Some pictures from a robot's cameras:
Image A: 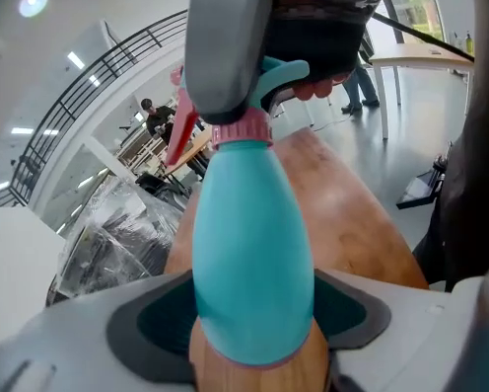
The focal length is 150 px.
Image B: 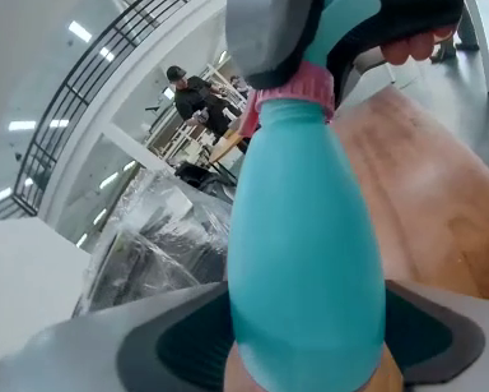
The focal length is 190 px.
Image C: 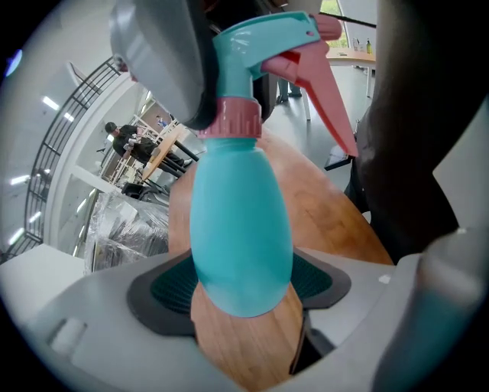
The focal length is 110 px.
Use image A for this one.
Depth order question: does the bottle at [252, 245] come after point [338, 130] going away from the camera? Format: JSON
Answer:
{"value": false}
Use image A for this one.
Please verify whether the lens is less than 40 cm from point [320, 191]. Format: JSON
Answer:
{"value": true}
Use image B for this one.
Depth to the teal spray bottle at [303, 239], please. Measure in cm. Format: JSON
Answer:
{"value_cm": 5.4}
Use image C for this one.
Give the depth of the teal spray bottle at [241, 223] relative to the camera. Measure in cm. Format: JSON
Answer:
{"value_cm": 5.2}
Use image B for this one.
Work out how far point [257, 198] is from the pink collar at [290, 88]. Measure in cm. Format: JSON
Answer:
{"value_cm": 3.8}
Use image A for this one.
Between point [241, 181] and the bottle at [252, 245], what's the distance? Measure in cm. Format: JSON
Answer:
{"value_cm": 2.6}
